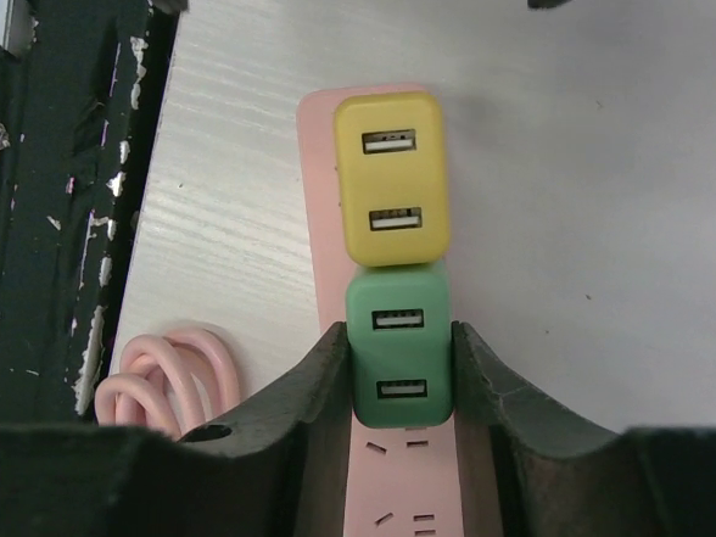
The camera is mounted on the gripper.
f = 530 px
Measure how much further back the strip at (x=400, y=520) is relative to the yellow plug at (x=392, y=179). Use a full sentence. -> The strip at (x=400, y=520) sits deeper in the scene than the yellow plug at (x=392, y=179), by 6.5 centimetres.
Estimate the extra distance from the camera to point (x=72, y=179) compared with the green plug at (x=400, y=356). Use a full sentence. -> The depth gap between the green plug at (x=400, y=356) and the farther point (x=72, y=179) is 7.7 centimetres.
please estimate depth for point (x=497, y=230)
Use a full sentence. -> The camera depth at point (x=497, y=230) is 19.2 centimetres.
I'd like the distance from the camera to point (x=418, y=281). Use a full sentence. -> From the lens, point (x=418, y=281) is about 12.5 centimetres away.
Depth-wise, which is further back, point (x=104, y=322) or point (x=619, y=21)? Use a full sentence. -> Out of point (x=104, y=322) and point (x=619, y=21), the one further from the camera is point (x=104, y=322).
